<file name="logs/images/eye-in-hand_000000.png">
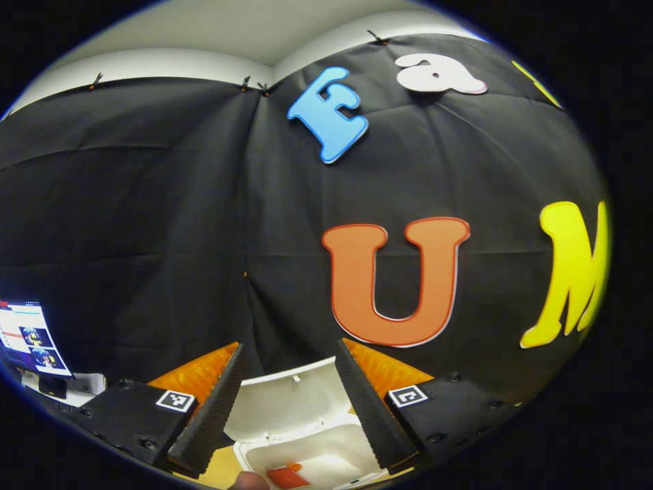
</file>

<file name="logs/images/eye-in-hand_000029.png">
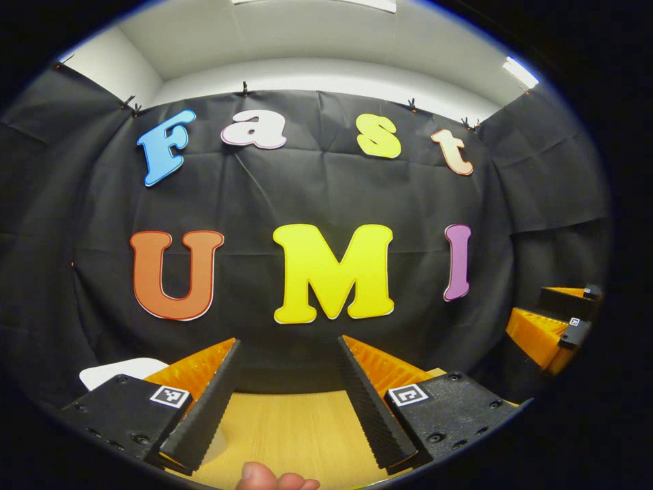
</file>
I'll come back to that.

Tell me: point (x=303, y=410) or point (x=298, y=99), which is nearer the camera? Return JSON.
{"value": "point (x=303, y=410)"}

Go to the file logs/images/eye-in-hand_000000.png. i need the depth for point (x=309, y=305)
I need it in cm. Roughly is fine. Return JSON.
{"value_cm": 53}

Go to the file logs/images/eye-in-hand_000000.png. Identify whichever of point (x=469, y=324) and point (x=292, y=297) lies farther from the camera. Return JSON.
{"value": "point (x=292, y=297)"}

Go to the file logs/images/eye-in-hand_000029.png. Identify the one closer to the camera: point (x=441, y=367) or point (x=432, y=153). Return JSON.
{"value": "point (x=441, y=367)"}

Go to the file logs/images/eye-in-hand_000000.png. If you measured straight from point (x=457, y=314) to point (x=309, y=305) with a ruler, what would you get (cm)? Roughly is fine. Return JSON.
{"value_cm": 35}

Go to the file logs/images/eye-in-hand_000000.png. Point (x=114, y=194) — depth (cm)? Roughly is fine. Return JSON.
{"value_cm": 36}

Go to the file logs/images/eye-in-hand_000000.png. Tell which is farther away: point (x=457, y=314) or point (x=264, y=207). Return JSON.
{"value": "point (x=264, y=207)"}

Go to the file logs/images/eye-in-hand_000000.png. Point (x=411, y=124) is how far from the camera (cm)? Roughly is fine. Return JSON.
{"value_cm": 39}

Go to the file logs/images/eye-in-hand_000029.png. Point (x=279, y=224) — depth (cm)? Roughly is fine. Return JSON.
{"value_cm": 57}

